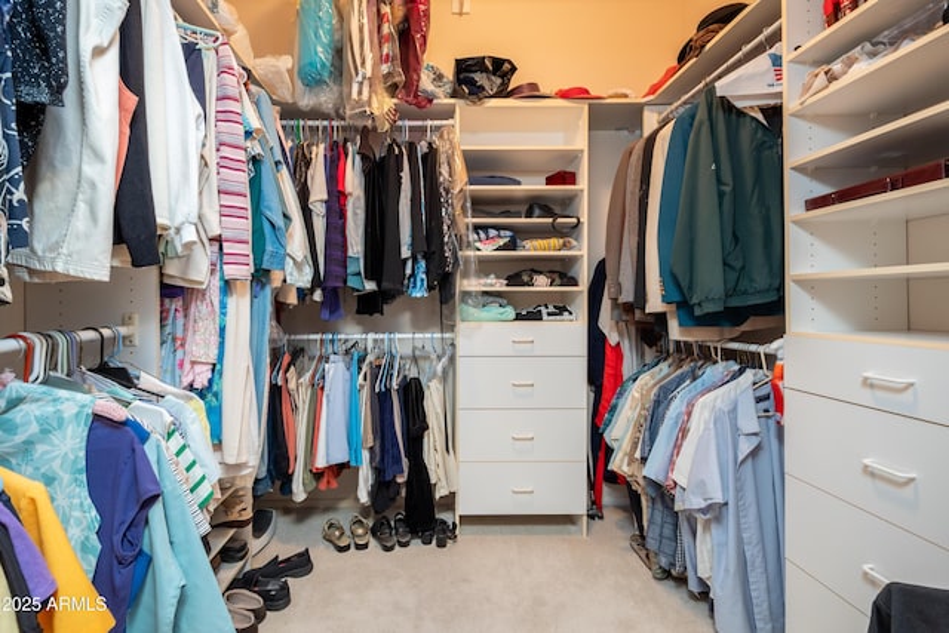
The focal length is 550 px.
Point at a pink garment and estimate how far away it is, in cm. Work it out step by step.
Location: (233, 168)
Edges: (224, 43), (239, 277)
Apparent size = sqrt((239 - 224)**2 + (277 - 43)**2) = 234 px
Physical size ~ 76.2 cm
Distance from the camera = focal length * physical size / apparent size = 550 * 76.2 / 234 = 179.1 cm
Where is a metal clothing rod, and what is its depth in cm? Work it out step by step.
Location: (369, 335)
Edges: (286, 337), (454, 335)
Apparent size = sqrt((454 - 286)**2 + (337 - 335)**2) = 168 px
Physical size ~ 82.6 cm
Distance from the camera = focal length * physical size / apparent size = 550 * 82.6 / 168 = 270.4 cm
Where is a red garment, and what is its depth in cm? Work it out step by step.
Location: (288, 417)
Edges: (283, 355), (292, 472)
Apparent size = sqrt((292 - 283)**2 + (472 - 355)**2) = 117 px
Physical size ~ 53.2 cm
Distance from the camera = focal length * physical size / apparent size = 550 * 53.2 / 117 = 250.1 cm
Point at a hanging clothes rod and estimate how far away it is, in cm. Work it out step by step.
Location: (356, 125)
Edges: (280, 122), (454, 123)
Apparent size = sqrt((454 - 280)**2 + (123 - 122)**2) = 174 px
Physical size ~ 81.4 cm
Distance from the camera = focal length * physical size / apparent size = 550 * 81.4 / 174 = 257.3 cm
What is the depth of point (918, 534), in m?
1.403
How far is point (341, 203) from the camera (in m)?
2.464
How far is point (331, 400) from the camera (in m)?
2.539
